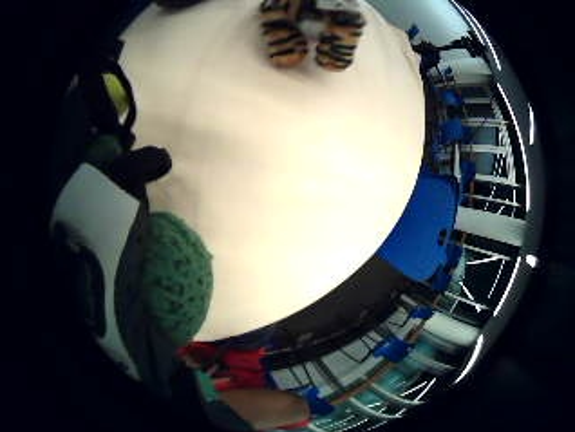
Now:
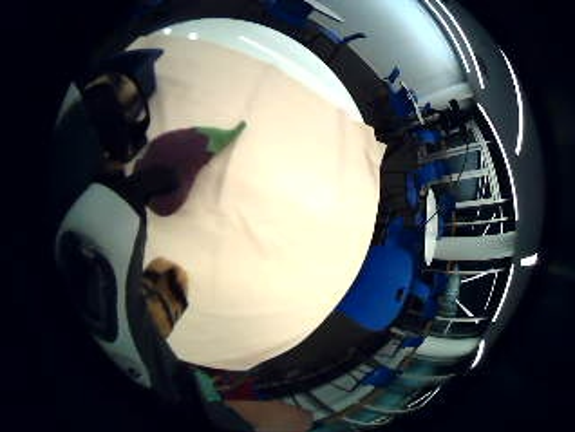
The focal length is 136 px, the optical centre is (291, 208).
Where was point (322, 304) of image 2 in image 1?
[384, 208]
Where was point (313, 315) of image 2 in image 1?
[373, 226]
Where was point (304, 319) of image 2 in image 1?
[362, 229]
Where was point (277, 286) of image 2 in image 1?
[323, 131]
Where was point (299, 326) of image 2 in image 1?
[353, 244]
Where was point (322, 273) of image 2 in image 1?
[385, 147]
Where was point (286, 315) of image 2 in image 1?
[336, 211]
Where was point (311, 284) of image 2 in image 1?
[373, 158]
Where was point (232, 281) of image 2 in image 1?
[231, 92]
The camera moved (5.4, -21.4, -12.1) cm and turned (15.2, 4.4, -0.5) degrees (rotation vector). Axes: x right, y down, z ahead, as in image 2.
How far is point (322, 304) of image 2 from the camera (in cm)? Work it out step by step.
Match in image 1: (384, 208)
Lens distortion: too large to triangulate
Estimated depth: about 32.7 cm
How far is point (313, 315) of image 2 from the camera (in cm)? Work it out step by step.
Match in image 1: (373, 226)
Lens distortion: too large to triangulate
Estimated depth: about 31.2 cm
